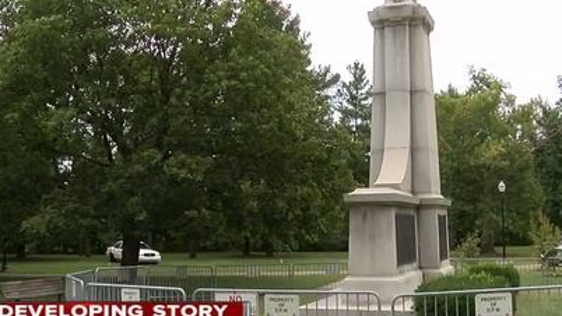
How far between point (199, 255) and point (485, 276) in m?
50.4

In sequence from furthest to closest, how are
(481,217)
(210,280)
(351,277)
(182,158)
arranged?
(481,217) > (210,280) > (182,158) > (351,277)

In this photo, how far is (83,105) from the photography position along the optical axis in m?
24.3

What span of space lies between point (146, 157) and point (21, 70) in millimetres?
4578

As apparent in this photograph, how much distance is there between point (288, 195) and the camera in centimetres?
2530

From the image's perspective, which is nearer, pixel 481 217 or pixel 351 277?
pixel 351 277

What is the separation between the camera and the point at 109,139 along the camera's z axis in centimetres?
2668

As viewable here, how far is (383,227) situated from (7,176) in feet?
45.1

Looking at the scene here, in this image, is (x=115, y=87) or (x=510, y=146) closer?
(x=115, y=87)

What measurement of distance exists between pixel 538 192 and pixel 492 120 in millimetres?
5909

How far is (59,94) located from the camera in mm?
24975

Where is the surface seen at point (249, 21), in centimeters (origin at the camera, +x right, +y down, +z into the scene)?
(-95, -409, 2430)

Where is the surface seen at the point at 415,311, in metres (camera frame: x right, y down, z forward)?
(1.99, 2.26, 11.96)

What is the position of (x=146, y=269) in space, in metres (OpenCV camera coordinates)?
(-4.12, 3.39, 24.54)

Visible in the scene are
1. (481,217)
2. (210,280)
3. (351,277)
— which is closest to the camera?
(351,277)

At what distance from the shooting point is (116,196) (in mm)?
24048

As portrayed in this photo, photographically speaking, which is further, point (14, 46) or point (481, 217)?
point (481, 217)

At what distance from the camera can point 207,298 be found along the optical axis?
14318 millimetres

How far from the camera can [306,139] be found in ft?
85.5

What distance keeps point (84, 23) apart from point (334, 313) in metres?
13.9

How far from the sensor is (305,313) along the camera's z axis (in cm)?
1433

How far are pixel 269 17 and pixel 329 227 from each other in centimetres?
779

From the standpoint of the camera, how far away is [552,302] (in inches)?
724
